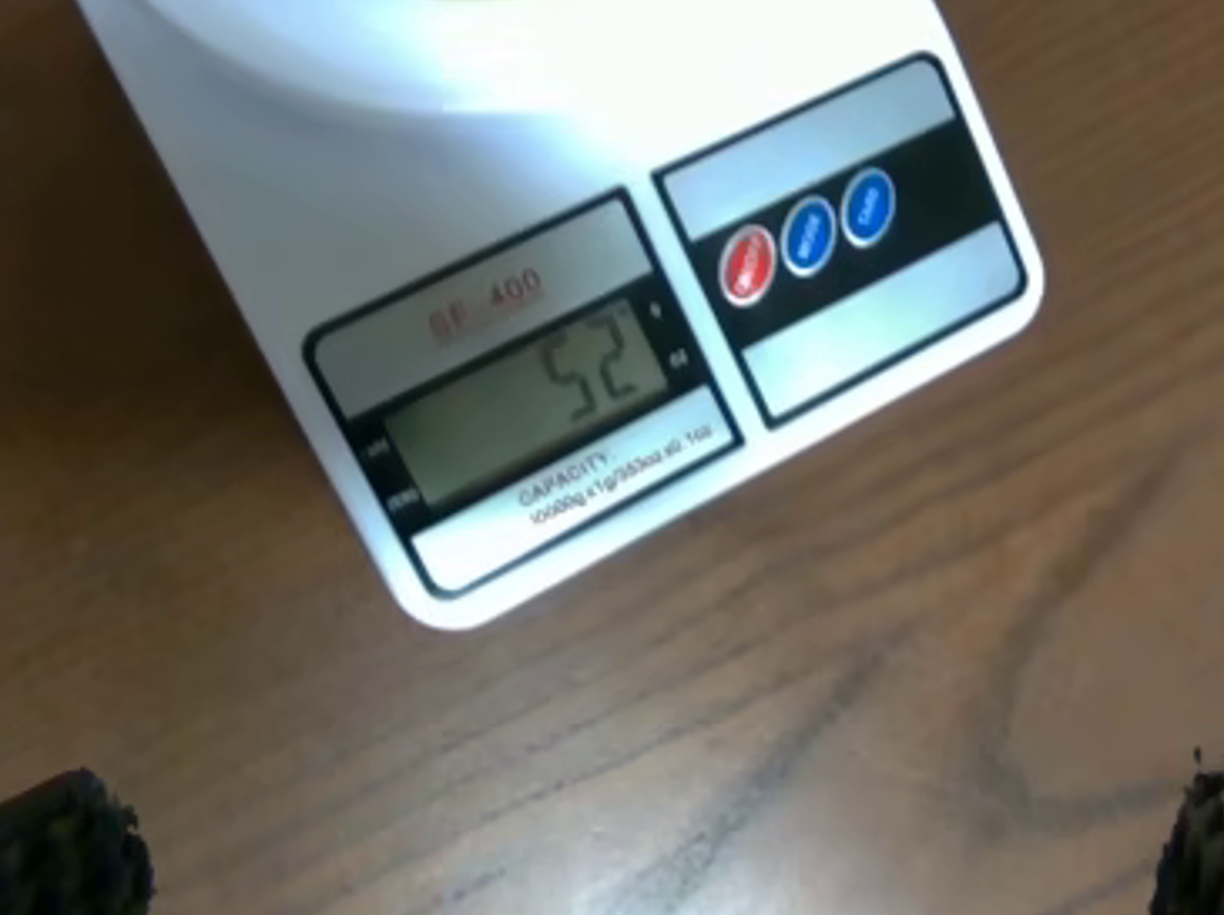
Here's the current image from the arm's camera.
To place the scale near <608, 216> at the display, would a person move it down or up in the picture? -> down
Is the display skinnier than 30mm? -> yes
